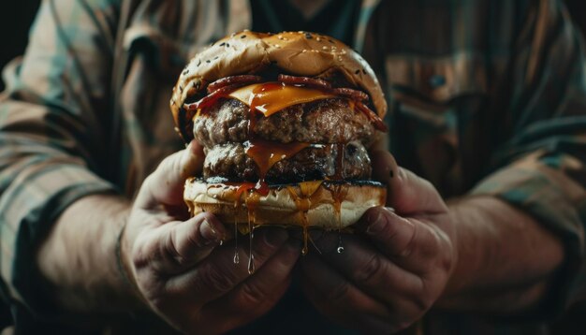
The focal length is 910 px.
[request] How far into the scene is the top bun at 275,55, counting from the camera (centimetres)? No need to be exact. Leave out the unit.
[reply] 51
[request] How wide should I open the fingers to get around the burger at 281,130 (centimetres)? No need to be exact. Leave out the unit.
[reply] 12
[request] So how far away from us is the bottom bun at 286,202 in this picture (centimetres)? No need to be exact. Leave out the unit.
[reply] 50
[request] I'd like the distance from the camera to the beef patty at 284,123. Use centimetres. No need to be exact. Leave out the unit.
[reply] 52
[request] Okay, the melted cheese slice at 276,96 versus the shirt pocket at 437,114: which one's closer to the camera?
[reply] melted cheese slice
